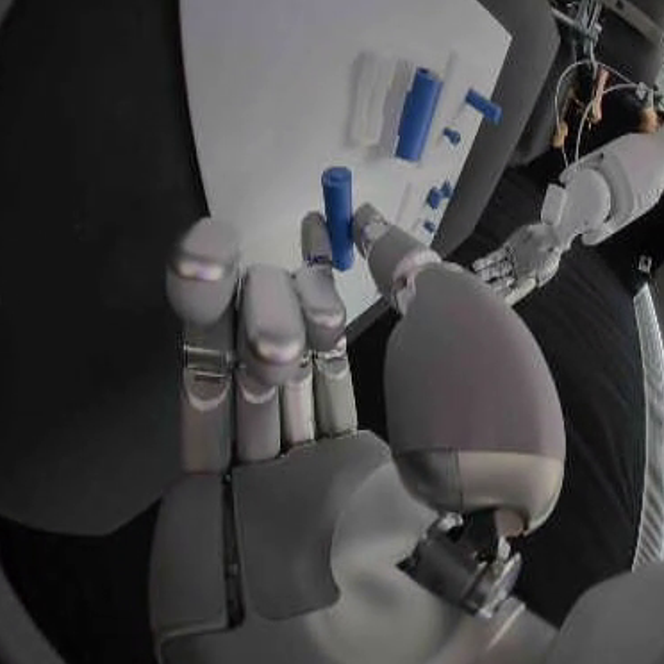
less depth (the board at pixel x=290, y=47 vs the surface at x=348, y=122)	board at pixel x=290, y=47
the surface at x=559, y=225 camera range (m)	0.246
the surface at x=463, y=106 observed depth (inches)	7.9
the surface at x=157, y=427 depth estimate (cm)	21.7
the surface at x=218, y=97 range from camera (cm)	8.7
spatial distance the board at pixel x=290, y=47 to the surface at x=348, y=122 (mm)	67
